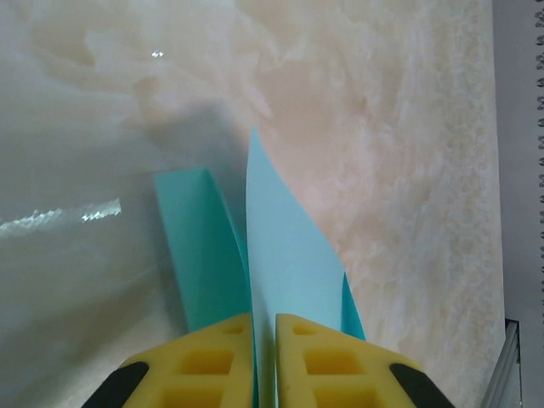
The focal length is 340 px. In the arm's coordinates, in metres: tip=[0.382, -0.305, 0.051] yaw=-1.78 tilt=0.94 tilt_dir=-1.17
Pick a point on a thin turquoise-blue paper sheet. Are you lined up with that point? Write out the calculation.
Thin turquoise-blue paper sheet: pixel (208, 274)
Where the gripper would land if lowered straight down: (198, 307)
Error right in the image ≈ 0.004 m
Error up in the image ≈ 0.010 m
Image right, in the arm's axes = (cos(yaw), sin(yaw)) = (cos(-1.78), sin(-1.78)) = (-0.208, -0.978)
Image up, in the arm's axes = (-sin(yaw), cos(yaw)) = (0.978, -0.208)
Move = error right × image right + error up × image up = 0.004 × (-0.208, -0.978) + 0.010 × (0.978, -0.208) = (0.009, -0.006) m
Goal = tip + move = (0.382, -0.305) + (0.009, -0.006) = (0.391, -0.311) m
Distance to move = √(0.009² + (-0.006)²) = 0.011 m
Lined up (within 0.02 m)? 0.011 < 0.02, so yes
